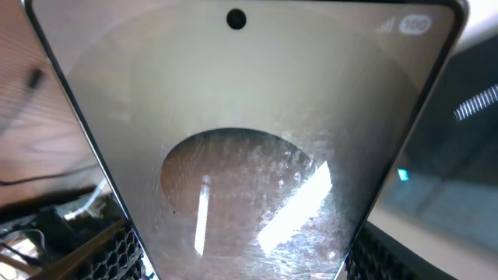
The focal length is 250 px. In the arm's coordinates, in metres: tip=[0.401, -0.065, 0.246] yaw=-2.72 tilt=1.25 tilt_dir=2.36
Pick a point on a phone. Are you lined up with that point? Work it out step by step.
Phone: at (247, 100)
Spot straight below the gripper: (248, 229)
Offset right in the picture ≈ 0.031 m
Offset up in the picture ≈ 0.032 m
Picture right, in the arm's axes = (cos(yaw), sin(yaw)) = (cos(-2.72), sin(-2.72)) = (-0.912, -0.409)
Picture up, in the arm's axes = (-sin(yaw), cos(yaw)) = (0.409, -0.912)
Move = offset right * picture right + offset up * picture up = 0.031 * (-0.912, -0.409) + 0.032 * (0.409, -0.912) = (-0.015, -0.042) m
Target = tip + move = (0.401, -0.065) + (-0.015, -0.042) = (0.386, -0.107) m
Distance to move = sqrt((-0.015)^2 + (-0.042)^2) = 0.045 m
Lined up (within 0.02 m)? 0.045 >= 0.02, so no
